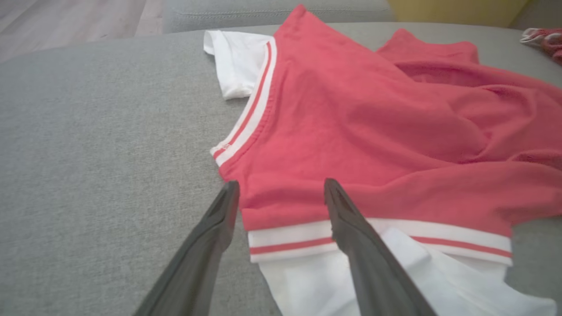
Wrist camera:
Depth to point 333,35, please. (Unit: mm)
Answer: It's about 202 millimetres away.
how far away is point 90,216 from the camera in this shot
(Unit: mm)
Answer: The camera is 130 millimetres from point 90,216.
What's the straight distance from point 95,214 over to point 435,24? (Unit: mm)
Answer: Roughly 515 millimetres in a straight line.
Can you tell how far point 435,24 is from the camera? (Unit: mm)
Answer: About 347 millimetres from the camera.
